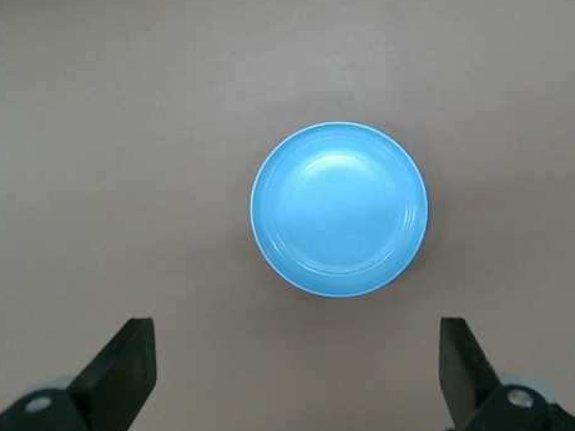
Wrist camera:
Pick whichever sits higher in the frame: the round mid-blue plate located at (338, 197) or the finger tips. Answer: the round mid-blue plate located at (338, 197)
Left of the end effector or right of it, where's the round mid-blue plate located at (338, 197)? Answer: right
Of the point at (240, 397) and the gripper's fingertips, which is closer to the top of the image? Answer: the gripper's fingertips
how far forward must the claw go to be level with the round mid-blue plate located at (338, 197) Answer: about 39.2 centimeters
